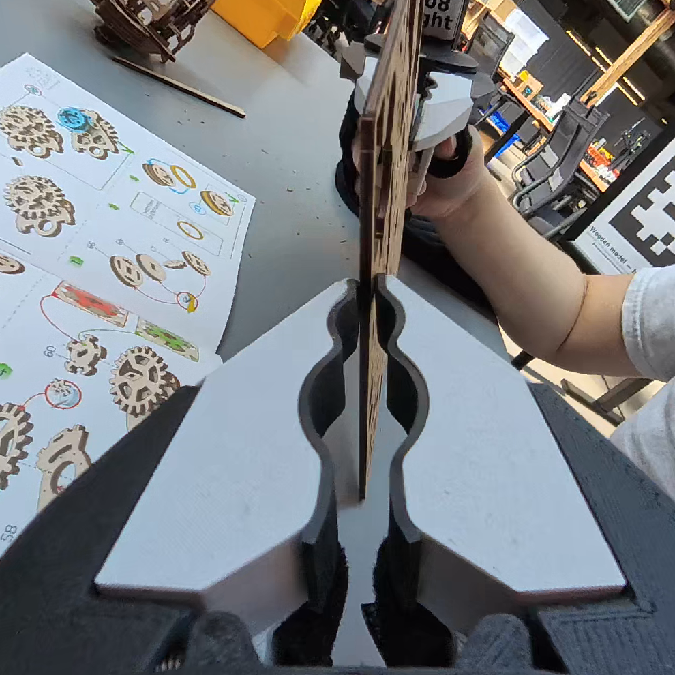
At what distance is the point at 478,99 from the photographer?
289 mm

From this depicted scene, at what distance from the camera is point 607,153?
435.4 cm

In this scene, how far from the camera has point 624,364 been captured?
1.562 ft

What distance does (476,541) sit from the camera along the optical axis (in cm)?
6.8

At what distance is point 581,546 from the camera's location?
0.220ft

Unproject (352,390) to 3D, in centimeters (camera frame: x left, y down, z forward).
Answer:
(-1.1, 2.8, 28.9)

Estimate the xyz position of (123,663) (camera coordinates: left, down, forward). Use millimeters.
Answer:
(22, 34, 60)

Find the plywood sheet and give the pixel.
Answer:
(387,129)

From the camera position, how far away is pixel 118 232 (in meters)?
0.255

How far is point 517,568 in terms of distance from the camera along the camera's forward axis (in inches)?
2.57

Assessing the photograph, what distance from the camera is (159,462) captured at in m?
0.083
